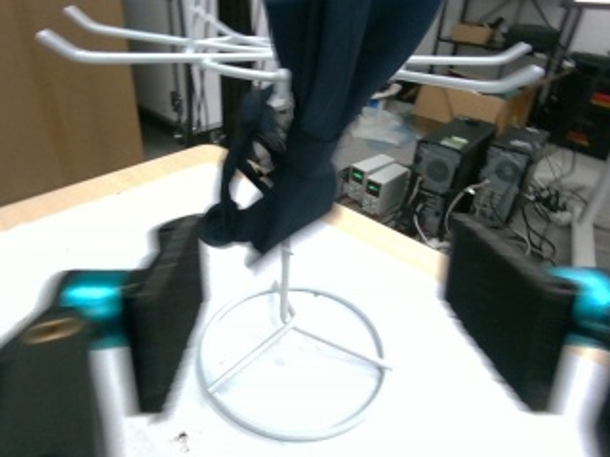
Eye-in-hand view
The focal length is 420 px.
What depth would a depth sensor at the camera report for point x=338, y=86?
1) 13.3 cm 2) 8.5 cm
1) 13.3 cm
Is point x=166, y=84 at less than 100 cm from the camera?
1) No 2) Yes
1) No
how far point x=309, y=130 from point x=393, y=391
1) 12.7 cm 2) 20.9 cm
2) 20.9 cm
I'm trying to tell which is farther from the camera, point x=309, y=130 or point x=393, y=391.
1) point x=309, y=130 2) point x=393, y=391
2) point x=393, y=391
